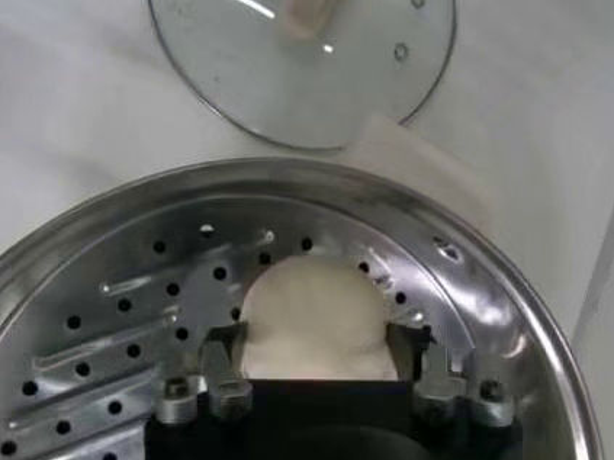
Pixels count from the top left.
In camera coordinates, the baozi at (317, 319) has a depth of 23.6 cm.
The distance of pixel (172, 58) from the baozi at (317, 319) is about 27.7 cm.
Pixel (367, 119) and pixel (231, 71) sit about 12.8 cm from each other.
The range from the camera to pixel (473, 214) is 46.5 cm.
The distance between the lens and pixel (241, 90) is 41.3 cm.
The camera is separated from pixel (172, 58) by 40.1 cm.
The distance of pixel (241, 90) from pixel (482, 167) is about 24.2 cm.
